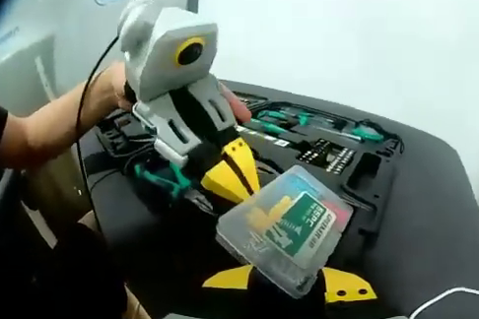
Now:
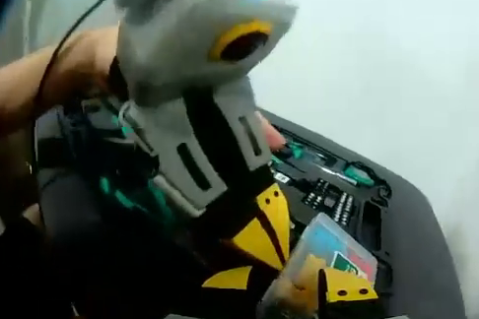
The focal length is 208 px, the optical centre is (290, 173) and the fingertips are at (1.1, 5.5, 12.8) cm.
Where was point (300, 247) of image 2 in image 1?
[268, 186]
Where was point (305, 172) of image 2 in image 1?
[306, 135]
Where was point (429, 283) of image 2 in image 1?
[435, 229]
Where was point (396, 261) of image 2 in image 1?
[389, 204]
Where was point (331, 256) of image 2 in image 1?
[297, 194]
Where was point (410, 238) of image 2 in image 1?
[420, 186]
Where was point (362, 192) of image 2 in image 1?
[366, 146]
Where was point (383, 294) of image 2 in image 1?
[364, 232]
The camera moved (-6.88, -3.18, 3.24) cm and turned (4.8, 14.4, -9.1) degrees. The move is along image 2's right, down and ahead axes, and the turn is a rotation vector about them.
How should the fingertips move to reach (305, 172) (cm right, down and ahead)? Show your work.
Match in image 1: (306, 135)
Lens distortion: small
Corrected for the turn = (306, 135) rotated by (-4.8, -14.4, 9.1) degrees = (258, 151)
Shift in x = 258 − 305 = -47 px
Pixels from centre = 258 − 290 = -32 px
Depth = (focal length × move right − pixels from centre × move ahead) / shift = (208 × (-6.88) − (-32) × 3.24) / (-47) = (-1431.04 − (-103.68)) / (-47) = -1327.36 / (-47) = 28.2 cm
Right of the camera = (x − centre x) × depth / focal length = (305 − 290) × 28.2 / 208 = 2.0 cm
Down from the camera = (y − centre y) × depth / focal length = (172 − 173) × 28.2 / 208 = -0.1 cm
Offset = (right, down, depth) − fingertips = (2.0, -0.1, 28.2) − (1.1, 5.5, 12.8) = (0.9, -5.6, 15.4) cm
Is that point where the fingertips would close? no
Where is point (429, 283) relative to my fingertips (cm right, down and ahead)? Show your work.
Match in image 1: (435, 229)
Lens distortion: too large to triangulate
Depth ≈ 19.7 cm
Right of the camera ≈ 17.9 cm
Down from the camera ≈ 14.2 cm
Offset = (right, down, depth) − fingertips = (17.9, 14.2, 19.7) − (1.1, 5.5, 12.8) = (16.8, 8.7, 6.9) cm
Is that point where the fingertips would close? no
